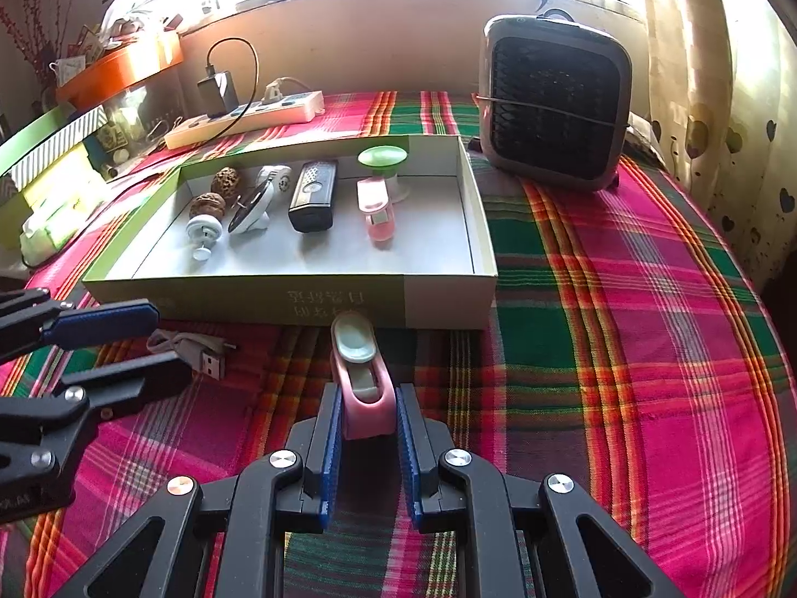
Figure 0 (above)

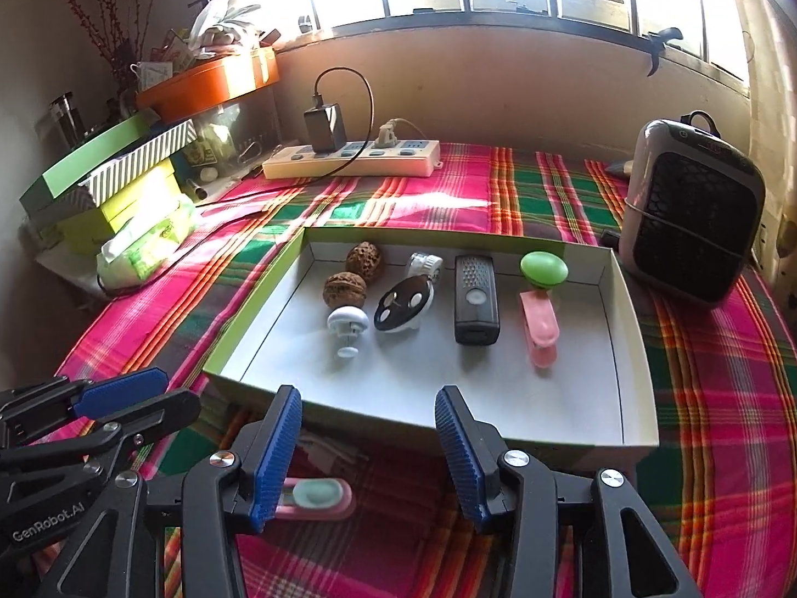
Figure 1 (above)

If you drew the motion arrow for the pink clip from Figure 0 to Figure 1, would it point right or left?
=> right
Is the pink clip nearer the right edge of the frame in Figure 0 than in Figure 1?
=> no
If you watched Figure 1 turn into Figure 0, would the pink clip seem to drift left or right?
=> left
